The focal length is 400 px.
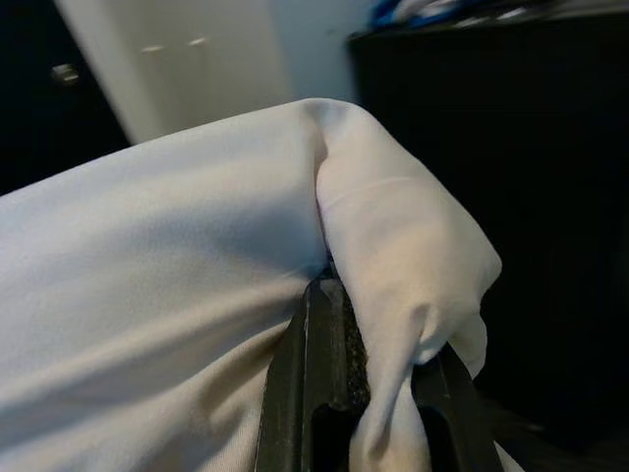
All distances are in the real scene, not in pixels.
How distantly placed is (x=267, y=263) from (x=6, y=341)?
55mm

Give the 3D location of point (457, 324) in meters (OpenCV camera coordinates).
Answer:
(0.025, 0.016, 0.070)

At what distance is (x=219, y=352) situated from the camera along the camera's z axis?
0.085 metres

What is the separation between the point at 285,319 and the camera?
0.095 meters

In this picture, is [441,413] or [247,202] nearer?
[441,413]

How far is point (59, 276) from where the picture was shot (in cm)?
8.5

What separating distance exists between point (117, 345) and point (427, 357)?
59 mm

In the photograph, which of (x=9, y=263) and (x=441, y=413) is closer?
(x=441, y=413)

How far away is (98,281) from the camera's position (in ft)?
0.278

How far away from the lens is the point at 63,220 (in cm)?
9.3

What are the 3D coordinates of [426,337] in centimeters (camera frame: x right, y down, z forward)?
(1.9, 1.7, 6.7)

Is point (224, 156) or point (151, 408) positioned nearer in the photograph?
point (151, 408)

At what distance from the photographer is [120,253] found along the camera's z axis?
88 millimetres

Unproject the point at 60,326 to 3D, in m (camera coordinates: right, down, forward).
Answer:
(-0.052, 0.019, 0.080)

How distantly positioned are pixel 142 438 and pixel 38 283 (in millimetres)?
41

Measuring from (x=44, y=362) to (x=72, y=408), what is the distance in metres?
0.011

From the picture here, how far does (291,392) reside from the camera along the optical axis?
0.216 ft

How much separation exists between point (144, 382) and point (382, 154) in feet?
0.265

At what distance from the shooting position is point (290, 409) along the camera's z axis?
64mm

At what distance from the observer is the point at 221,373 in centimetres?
7.9
